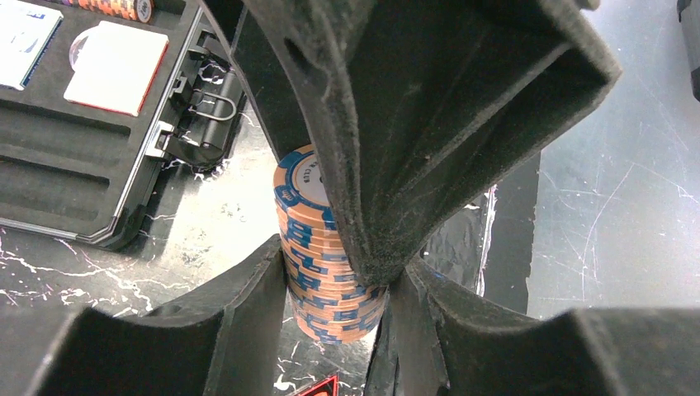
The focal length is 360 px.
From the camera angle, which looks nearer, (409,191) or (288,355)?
(409,191)

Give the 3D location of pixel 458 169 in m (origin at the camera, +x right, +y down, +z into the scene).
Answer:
(0.028, -0.008, 0.087)

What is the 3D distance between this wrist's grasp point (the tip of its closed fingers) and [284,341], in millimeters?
228

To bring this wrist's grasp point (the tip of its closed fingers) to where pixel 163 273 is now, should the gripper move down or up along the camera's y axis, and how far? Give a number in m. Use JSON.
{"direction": "down", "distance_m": 0.052}

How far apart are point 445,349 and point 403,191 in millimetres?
34

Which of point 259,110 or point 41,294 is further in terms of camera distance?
point 41,294

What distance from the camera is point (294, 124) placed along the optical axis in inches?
4.45

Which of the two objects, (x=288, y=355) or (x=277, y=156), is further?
(x=288, y=355)

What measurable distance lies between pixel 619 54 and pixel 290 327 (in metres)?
0.573

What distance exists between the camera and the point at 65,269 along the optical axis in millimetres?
335

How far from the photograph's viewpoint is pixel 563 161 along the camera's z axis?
0.435 metres

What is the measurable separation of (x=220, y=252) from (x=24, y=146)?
8.18 inches

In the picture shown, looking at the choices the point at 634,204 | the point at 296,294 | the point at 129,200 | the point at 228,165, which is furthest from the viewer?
the point at 634,204

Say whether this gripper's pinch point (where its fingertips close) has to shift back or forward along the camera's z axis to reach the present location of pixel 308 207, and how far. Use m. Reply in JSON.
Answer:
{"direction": "back", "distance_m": 0.050}

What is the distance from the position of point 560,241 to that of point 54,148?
0.534 metres

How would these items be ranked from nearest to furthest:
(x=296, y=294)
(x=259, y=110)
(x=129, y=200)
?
(x=259, y=110)
(x=296, y=294)
(x=129, y=200)

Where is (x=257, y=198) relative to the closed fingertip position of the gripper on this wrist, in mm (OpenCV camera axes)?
(-88, -21, 228)

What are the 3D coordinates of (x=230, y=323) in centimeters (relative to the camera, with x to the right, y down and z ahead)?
(-2.2, 2.4, 7.0)

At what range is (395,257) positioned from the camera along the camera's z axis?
0.325ft

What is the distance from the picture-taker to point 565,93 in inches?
2.91

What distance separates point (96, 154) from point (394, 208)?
359mm

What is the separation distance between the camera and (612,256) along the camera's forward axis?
1.325 feet

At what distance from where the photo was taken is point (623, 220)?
0.420 meters

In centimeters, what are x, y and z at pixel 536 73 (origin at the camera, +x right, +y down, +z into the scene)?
(3.5, -2.3, 6.4)

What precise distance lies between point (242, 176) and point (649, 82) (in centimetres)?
55.9

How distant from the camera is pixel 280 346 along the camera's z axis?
0.337 metres

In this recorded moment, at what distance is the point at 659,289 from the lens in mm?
399
